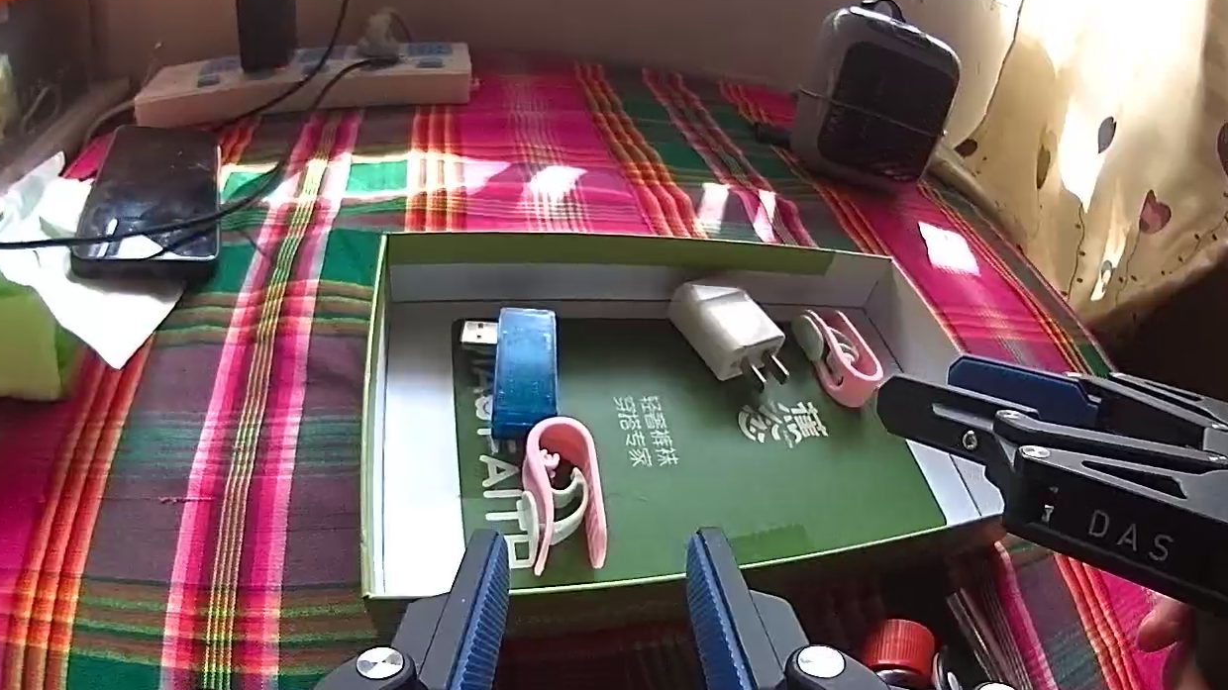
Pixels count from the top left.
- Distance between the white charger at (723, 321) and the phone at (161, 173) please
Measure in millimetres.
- 302 millimetres
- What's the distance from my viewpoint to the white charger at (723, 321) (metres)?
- 0.241 metres
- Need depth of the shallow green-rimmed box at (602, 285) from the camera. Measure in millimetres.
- 256 millimetres
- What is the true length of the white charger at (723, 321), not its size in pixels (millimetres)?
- 49 millimetres
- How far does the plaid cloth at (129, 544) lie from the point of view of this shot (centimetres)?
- 15.4 centimetres
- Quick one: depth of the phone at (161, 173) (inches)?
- 10.2 inches
